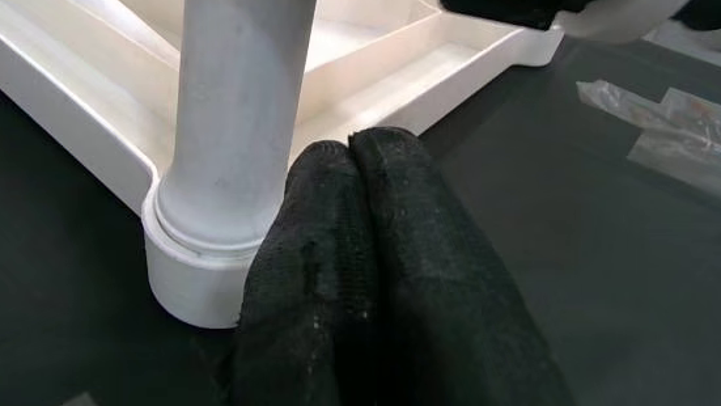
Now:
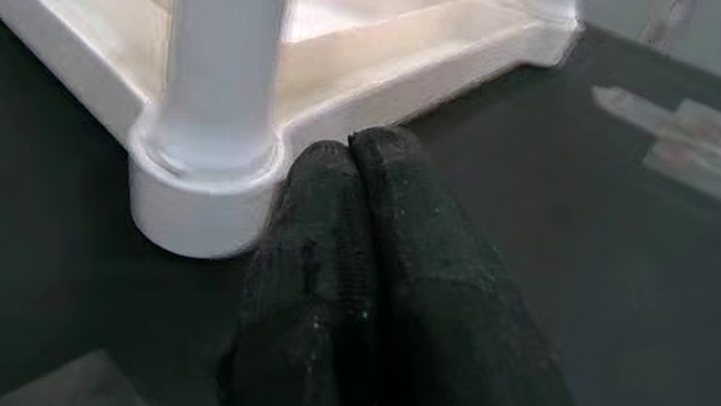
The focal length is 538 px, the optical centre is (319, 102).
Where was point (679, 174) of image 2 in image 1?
[665, 167]
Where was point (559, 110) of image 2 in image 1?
[544, 108]
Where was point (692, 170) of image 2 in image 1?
[678, 162]
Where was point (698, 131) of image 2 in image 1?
[682, 121]
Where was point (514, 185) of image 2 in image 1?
[501, 190]
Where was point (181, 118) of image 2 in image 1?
moved
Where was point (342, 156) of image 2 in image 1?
on the gripper
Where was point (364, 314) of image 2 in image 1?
on the gripper
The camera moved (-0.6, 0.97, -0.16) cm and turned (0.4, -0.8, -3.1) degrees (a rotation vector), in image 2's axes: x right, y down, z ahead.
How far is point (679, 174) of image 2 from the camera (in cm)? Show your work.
In image 1: (665, 167)
Lens distortion: small
With the camera's turn undone = (665, 167) rotated by (-0.4, 0.8, 3.1) degrees = (672, 190)
Shift in y = 190 - 174 = 16 px
Pixels from centre = 190 - 102 = 88 px
Depth = (focal length × move down - pixels from centre × move ahead) / shift = (538 × 0.97 - 88 × (-0.16)) / 16 = (521.86 - (-14.08)) / 16 = 535.94 / 16 = 33.5 cm
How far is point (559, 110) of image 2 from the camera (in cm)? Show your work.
In image 1: (544, 108)
Lens distortion: small
With the camera's turn undone = (544, 108) rotated by (-0.4, 0.8, 3.1) degrees = (552, 124)
Shift in y = 124 - 110 = 14 px
Pixels from centre = 124 - 102 = 22 px
Depth = (focal length × move down - pixels from centre × move ahead) / shift = (538 × 0.97 - 22 × (-0.16)) / 14 = (521.86 - (-3.52)) / 14 = 525.38 / 14 = 37.5 cm
